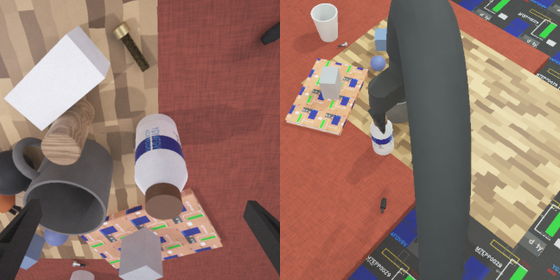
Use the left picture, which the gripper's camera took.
With respect to the gripper tips, the lateral displacement of the cylinder is 5.8 cm to the left.
In the end effector's frame, the block at [60, 79]'s up/down displacement from the approach line is 4.4 cm up.
To line the gripper up with the bottle, it needs to move 2.0 cm to the right.
Your fingertips get to the bolt at [130, 45] if you move the hand 0.4 cm to the left, 7.0 cm up and 13.9 cm forward.
To be level with the ball at [6, 174], the gripper must still advance 13.0 cm.
